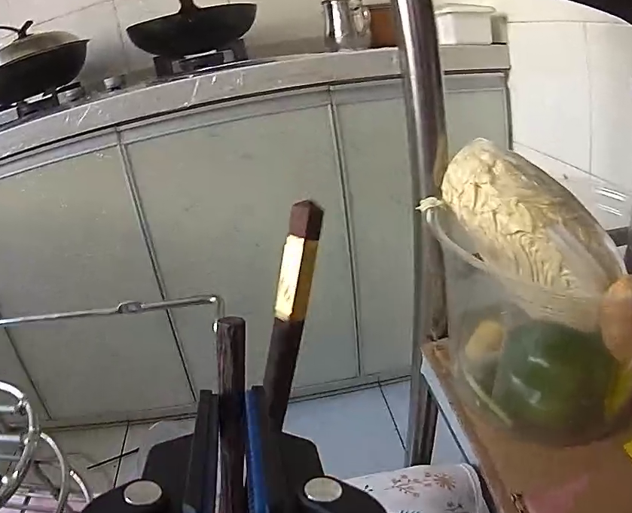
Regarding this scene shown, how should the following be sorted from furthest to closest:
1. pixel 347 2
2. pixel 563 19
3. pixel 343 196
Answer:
pixel 347 2 → pixel 343 196 → pixel 563 19

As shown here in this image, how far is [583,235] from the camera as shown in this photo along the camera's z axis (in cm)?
33.4

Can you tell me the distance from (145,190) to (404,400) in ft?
2.491

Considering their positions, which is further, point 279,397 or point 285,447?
point 279,397

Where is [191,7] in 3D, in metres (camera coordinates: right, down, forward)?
(-0.228, -0.509, 0.817)

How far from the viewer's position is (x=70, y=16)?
1100 millimetres

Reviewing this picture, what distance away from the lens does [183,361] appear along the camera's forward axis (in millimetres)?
985

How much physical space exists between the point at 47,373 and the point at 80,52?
0.794 m

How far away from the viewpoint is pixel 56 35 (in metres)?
0.905

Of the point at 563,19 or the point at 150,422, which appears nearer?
the point at 563,19

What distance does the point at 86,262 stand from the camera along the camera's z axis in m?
0.847

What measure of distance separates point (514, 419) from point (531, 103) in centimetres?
68.4

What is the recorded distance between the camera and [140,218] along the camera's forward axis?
837 millimetres

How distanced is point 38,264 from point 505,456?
89.2 cm

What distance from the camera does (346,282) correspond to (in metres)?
0.973

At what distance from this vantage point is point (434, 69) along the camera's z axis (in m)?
0.365

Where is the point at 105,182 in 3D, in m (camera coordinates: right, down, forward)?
(-0.388, -0.144, 0.795)

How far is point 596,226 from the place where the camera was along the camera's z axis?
1.133 feet

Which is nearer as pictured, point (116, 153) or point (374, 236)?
point (116, 153)

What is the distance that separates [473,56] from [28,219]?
36.68 inches

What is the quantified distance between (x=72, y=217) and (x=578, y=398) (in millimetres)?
858

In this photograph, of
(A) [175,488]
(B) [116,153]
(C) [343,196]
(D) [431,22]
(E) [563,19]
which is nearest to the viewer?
(A) [175,488]

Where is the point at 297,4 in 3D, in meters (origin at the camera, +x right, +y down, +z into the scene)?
(-0.025, -0.739, 1.223)
